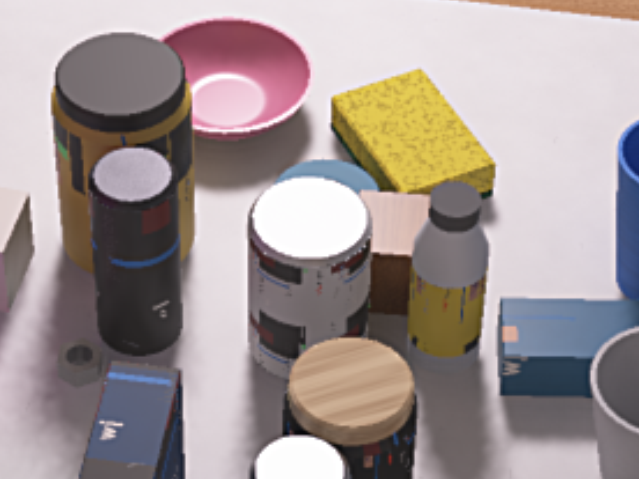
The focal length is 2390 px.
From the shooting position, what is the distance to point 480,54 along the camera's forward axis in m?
1.68

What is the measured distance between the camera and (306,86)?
5.293ft

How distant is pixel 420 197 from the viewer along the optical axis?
1.50m

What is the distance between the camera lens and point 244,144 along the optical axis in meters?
1.61

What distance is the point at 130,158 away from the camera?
1.41 meters

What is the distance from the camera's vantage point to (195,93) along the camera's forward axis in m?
1.64

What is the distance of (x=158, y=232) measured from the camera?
140.0cm
